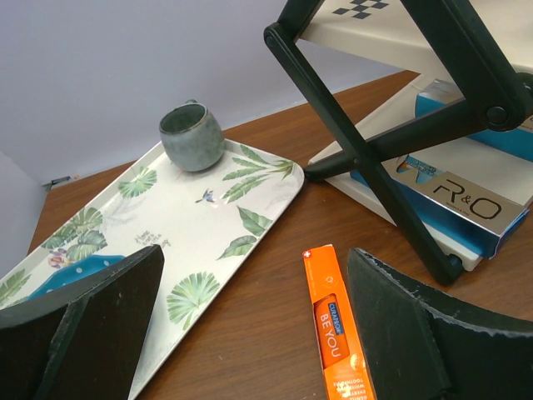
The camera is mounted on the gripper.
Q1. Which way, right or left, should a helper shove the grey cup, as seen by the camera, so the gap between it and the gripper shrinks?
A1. Right

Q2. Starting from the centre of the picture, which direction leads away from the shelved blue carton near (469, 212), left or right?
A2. Left

